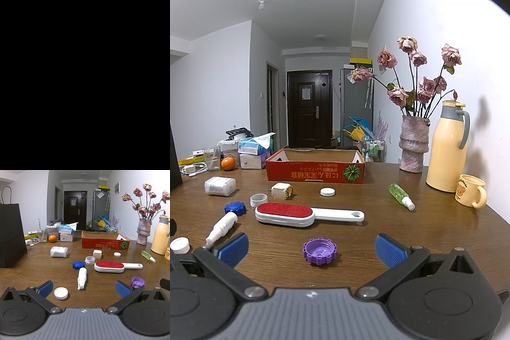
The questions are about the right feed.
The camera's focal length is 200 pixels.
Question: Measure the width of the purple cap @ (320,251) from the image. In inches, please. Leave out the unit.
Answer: 2.1

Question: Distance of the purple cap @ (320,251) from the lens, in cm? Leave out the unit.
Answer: 31.3

